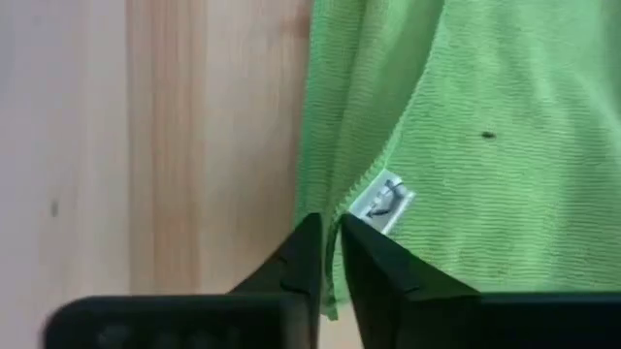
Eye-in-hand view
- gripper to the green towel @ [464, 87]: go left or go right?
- Right
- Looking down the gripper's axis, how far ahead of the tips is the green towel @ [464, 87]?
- 5 centimeters
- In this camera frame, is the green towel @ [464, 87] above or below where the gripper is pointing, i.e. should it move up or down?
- Up
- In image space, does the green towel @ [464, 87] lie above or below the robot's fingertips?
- Above
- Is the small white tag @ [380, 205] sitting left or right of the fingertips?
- Right
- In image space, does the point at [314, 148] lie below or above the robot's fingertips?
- Above
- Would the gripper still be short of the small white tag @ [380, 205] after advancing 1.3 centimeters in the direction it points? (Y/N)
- Y
